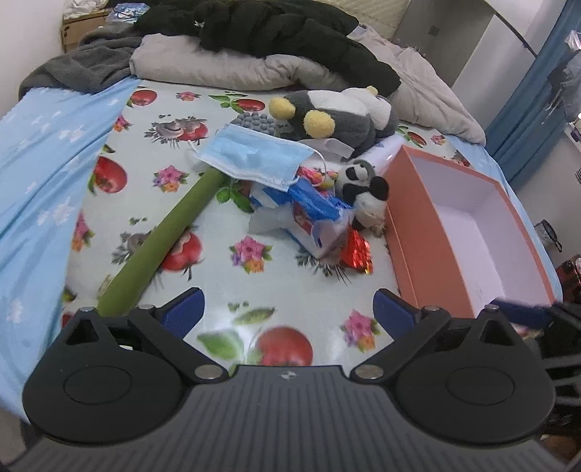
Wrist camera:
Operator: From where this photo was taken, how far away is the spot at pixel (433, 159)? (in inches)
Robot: 17.6 inches
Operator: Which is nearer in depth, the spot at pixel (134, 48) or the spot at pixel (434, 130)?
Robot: the spot at pixel (134, 48)
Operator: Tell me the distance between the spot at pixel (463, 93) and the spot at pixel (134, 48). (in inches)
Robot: 86.7 inches
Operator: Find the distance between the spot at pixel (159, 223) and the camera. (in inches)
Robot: 13.8 inches
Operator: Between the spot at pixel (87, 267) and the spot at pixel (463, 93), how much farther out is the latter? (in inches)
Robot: 54.7 inches
